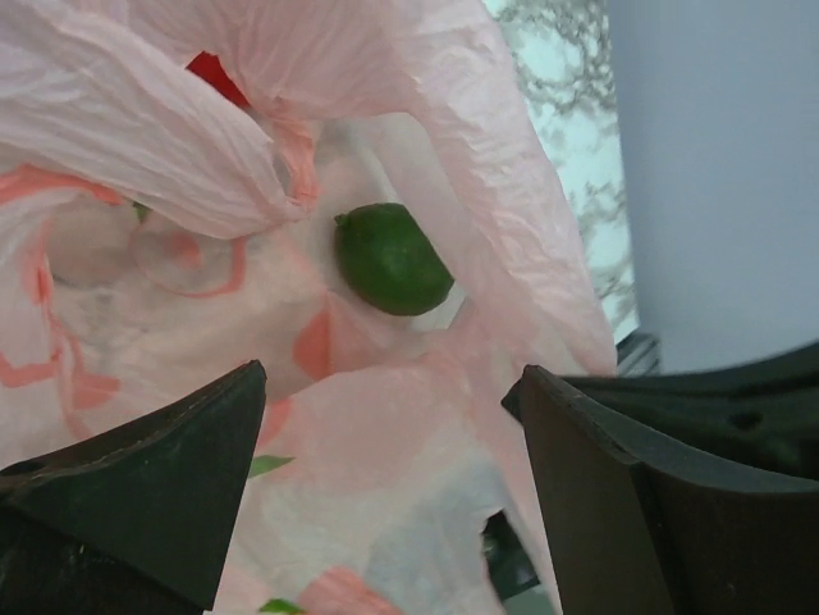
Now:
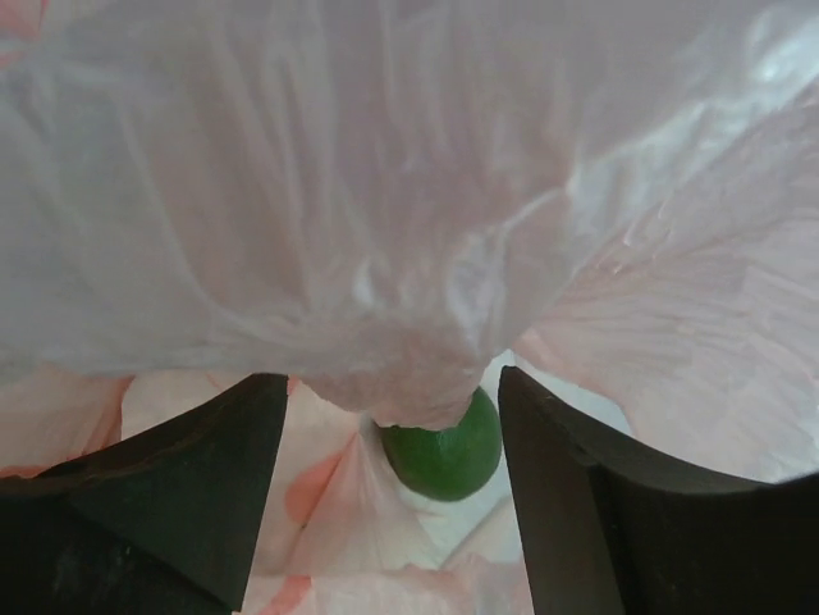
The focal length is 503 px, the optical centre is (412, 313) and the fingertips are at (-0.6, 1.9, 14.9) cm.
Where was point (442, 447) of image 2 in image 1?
[381, 258]
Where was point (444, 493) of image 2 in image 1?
[412, 309]
